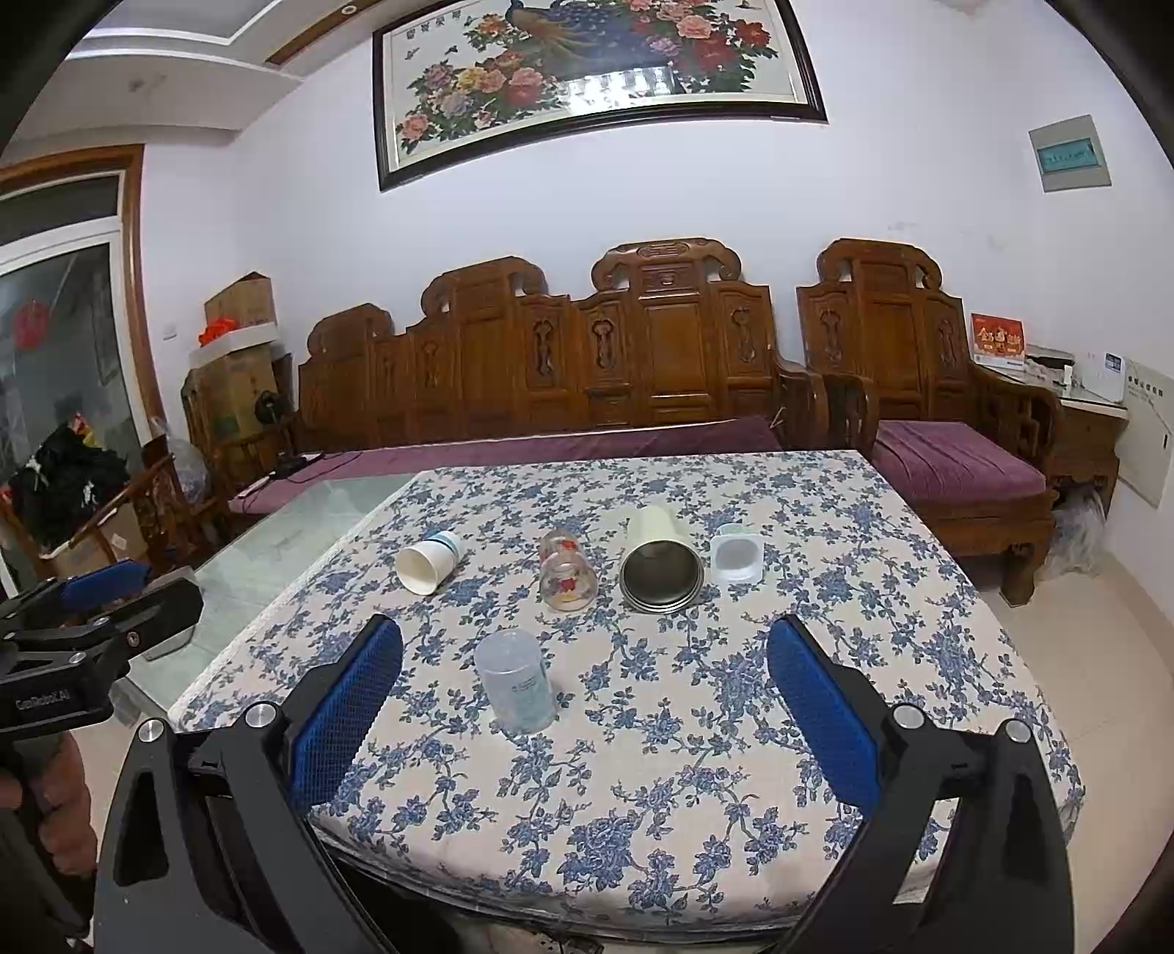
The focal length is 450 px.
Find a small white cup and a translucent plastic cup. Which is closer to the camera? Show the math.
Small white cup: pixel (425, 564), depth ≈ 55.8 cm
Translucent plastic cup: pixel (507, 657), depth ≈ 34.0 cm
Comparison: 34.0 < 55.8
Closer: translucent plastic cup
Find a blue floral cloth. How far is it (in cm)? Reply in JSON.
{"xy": [674, 803], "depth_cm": 27.3}
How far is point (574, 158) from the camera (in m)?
1.334
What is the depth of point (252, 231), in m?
1.678
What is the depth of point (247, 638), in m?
0.494
